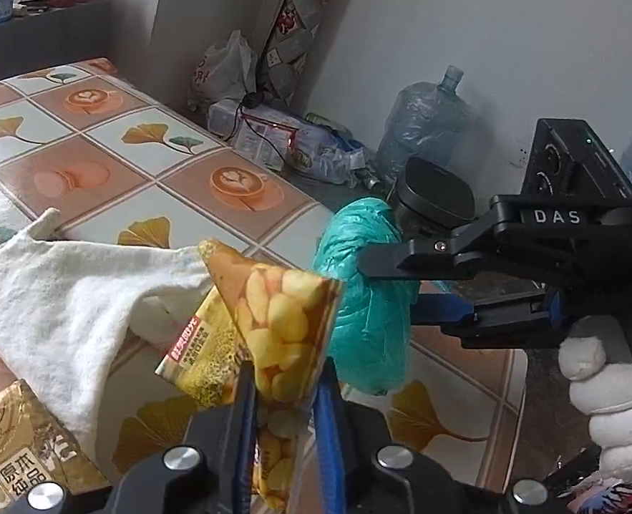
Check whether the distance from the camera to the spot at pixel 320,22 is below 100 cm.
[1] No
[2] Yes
[1] No

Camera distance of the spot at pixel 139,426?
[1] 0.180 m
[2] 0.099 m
[1] 0.180 m

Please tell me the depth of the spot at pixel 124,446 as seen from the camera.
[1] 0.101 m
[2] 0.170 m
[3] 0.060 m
[2] 0.170 m

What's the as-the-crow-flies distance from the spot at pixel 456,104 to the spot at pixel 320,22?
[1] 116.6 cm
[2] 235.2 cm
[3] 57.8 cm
[3] 57.8 cm

